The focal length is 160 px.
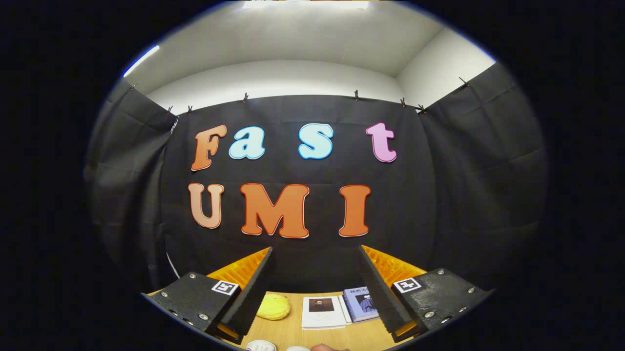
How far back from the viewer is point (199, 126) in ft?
3.115

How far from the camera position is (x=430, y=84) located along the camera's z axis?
4.015ft

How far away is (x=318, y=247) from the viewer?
2.550 ft

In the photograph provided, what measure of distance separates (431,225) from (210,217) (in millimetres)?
1427

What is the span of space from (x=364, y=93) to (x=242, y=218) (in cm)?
192.8

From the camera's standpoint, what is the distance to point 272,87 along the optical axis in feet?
4.791

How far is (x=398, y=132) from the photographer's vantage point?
3.211ft

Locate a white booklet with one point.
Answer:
(322, 312)

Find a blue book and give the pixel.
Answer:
(360,303)

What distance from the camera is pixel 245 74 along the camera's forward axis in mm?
1464

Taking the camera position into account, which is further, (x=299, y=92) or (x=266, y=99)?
(x=299, y=92)

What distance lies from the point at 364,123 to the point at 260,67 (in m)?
1.800

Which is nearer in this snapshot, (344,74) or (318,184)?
(318,184)

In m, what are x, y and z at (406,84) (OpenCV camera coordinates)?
(1.331, -1.660, 1.646)

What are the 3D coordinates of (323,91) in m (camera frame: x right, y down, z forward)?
(0.076, -1.159, 1.529)

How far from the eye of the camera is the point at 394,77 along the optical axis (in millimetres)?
1832

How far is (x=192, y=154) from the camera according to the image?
904 millimetres

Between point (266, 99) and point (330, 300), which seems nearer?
point (330, 300)

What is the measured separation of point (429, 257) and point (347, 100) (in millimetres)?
1428

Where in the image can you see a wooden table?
[293, 334]
